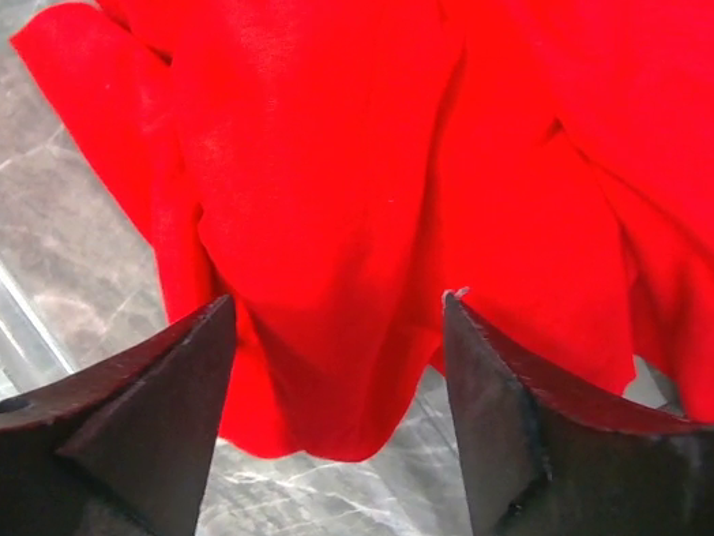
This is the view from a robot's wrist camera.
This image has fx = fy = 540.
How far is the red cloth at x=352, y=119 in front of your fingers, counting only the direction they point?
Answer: Approx. 34 mm
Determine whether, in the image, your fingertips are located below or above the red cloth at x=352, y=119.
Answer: Below
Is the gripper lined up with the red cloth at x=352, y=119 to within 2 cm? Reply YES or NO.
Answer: NO
